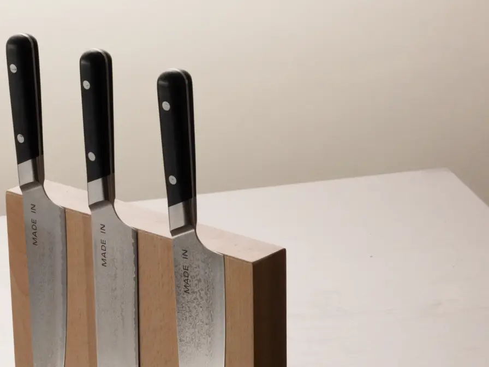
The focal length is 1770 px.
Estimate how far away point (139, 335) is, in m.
1.445
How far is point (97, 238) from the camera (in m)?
1.435
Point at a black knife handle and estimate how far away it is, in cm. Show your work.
Position in the image: (177, 134)
Edges: (173, 70), (180, 202)
Span in pixels = √((180 − 173)² + (202 − 70)²) = 132 px
Actual span ≈ 10.0 cm
Distance = focal length × actual span / span in pixels = 1770 × 10.0 / 132 = 134.1 cm
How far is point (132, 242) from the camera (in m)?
1.411
